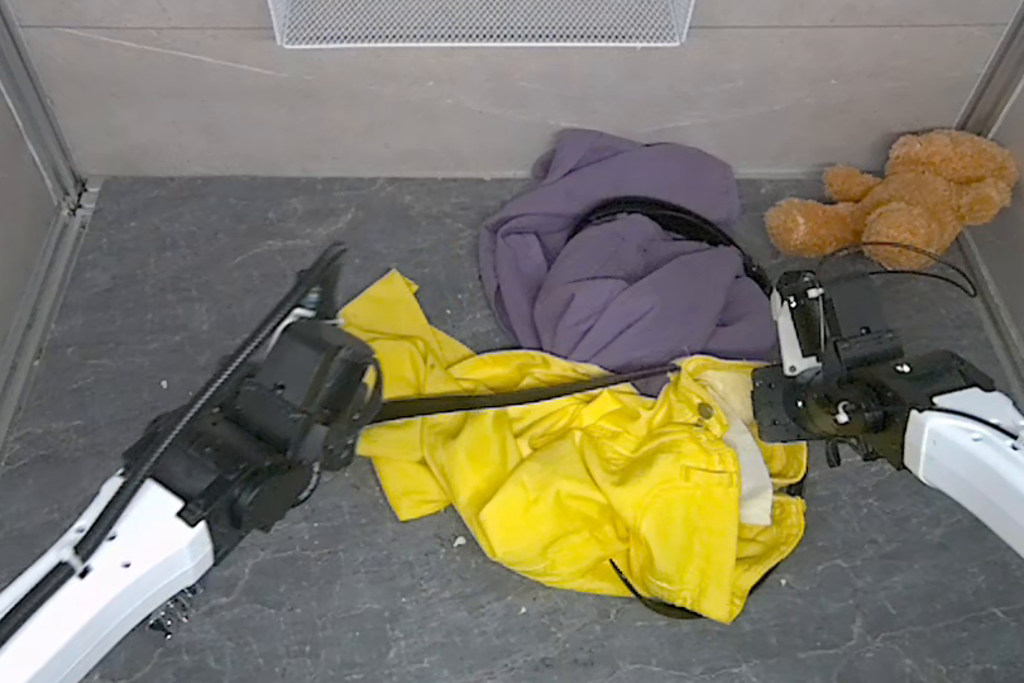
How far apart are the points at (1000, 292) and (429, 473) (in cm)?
78.3
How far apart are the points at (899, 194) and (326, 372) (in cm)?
81.6
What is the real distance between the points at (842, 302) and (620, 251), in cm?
42.9
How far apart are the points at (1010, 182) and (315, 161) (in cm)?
88.3
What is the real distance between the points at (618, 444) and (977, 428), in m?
0.404
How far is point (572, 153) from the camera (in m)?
1.185
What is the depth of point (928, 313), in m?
1.104
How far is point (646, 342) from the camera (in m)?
0.966
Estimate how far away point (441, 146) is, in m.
1.221
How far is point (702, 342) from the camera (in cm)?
96.2
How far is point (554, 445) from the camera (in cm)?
91.8
